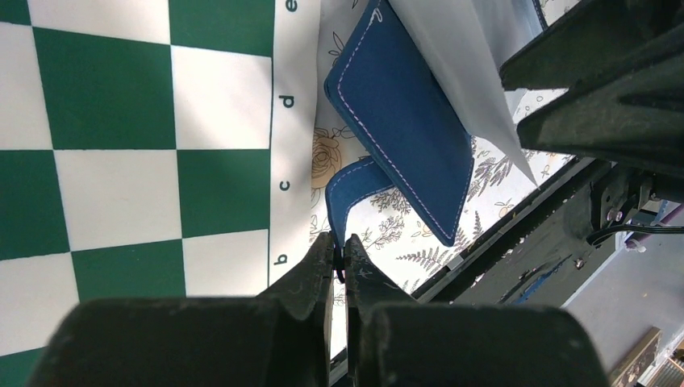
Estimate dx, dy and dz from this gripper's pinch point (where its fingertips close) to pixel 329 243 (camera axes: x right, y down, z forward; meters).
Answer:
(-0.003, -0.002, -0.022)

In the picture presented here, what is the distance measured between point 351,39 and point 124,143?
0.292 feet

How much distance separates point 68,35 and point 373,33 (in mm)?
99

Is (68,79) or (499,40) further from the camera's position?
(499,40)

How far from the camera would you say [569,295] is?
339mm

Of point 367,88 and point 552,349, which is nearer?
point 552,349

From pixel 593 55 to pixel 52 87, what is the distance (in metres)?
0.213

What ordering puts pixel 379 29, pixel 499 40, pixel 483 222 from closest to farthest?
pixel 379 29
pixel 499 40
pixel 483 222

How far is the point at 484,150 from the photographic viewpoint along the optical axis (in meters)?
0.221

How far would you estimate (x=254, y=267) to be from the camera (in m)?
0.163

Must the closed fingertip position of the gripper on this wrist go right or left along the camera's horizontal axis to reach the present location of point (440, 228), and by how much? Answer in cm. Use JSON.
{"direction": "right", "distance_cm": 4.7}

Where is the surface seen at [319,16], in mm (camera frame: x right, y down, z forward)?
(-10, -75, 143)

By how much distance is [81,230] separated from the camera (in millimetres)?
123

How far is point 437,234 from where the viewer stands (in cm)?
15.7

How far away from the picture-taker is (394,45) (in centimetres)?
13.8

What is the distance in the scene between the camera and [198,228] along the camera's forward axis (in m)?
0.144

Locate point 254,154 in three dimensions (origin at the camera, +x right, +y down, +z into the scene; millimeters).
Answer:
(-38, -18, 147)

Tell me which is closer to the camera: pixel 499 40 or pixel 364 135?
pixel 364 135

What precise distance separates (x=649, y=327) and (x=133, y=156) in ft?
2.299

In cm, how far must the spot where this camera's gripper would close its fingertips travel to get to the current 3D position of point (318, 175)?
3.5

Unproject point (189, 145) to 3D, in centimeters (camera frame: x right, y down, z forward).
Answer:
(-5.9, -2.0, 13.3)

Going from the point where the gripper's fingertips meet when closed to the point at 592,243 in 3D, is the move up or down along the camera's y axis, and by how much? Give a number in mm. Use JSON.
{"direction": "down", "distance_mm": 25}

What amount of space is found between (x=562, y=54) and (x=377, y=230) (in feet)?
0.406

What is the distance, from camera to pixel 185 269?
147 millimetres

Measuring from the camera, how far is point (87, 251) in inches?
4.98

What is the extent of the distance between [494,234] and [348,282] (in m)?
0.202

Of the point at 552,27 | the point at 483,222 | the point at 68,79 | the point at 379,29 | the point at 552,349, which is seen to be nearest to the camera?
the point at 552,349
